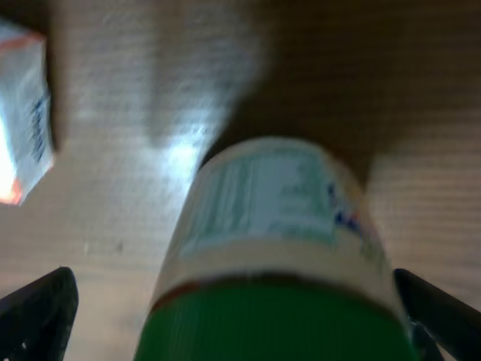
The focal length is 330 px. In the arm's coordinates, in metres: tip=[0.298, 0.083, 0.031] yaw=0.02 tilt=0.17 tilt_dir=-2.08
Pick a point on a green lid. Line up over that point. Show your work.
Green lid: at (238, 322)
Where the gripper would land: (238, 203)
Gap right in the picture ≈ 0.005 m
Gap up in the picture ≈ 0.029 m (as if seen from straight overhead; perspective puts the point's pixel below the landing spot)
Picture right, in the arm's axes = (cos(yaw), sin(yaw)) = (cos(0.02), sin(0.02)) = (1.000, 0.020)
Picture up, in the arm's axes = (-sin(yaw), cos(yaw)) = (-0.020, 1.000)
Move = gap right × picture right + gap up × picture up = 0.005 × (1.000, 0.020) + 0.029 × (-0.020, 1.000) = (0.004, 0.029) m
Target = tip + move = (0.298, 0.083) + (0.004, 0.029) = (0.302, 0.112) m
Distance to move = √(0.004² + 0.029²) = 0.029 m
Lined up already (within 0.02 m)? 0.029 ≥ 0.02, so no
